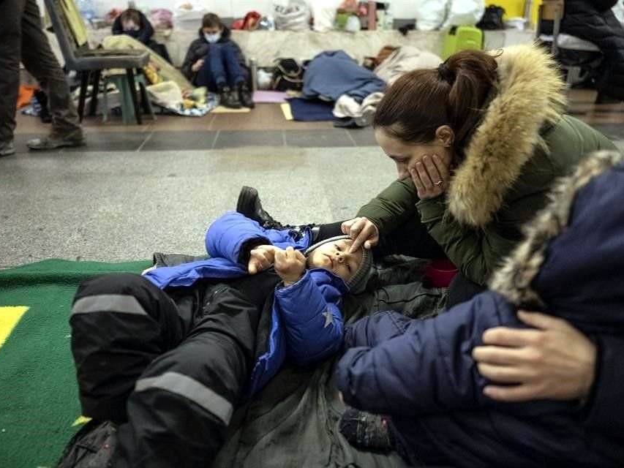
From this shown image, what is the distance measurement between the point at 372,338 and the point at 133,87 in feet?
11.5

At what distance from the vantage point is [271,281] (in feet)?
4.78

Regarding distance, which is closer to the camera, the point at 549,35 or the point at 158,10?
the point at 549,35

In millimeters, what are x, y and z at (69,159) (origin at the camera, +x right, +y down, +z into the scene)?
(-1542, -472, 3244)

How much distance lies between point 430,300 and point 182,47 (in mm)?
4917

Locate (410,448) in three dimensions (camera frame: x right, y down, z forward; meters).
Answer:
(0.20, 0.43, 1.04)

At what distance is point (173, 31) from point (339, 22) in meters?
1.84

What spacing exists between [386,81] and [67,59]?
2.78 meters

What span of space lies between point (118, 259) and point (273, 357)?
103 centimetres

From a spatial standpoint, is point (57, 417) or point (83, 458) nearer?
point (83, 458)

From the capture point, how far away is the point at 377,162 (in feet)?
10.6

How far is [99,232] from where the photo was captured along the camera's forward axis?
224cm

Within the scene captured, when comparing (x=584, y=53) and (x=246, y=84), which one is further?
(x=246, y=84)

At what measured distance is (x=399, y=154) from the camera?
129 cm

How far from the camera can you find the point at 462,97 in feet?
3.91

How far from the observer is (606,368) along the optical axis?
2.31 feet

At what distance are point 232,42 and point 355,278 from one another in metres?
4.22

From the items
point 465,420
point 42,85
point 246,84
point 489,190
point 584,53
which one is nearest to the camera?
point 465,420

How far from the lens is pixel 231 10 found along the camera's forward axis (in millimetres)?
5863

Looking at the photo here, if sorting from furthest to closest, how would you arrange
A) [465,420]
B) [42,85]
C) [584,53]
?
[584,53]
[42,85]
[465,420]

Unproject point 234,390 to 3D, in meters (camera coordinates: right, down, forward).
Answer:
(-0.15, 0.30, 1.00)

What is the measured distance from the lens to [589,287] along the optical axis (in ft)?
2.23

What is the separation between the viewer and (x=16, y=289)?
172 cm
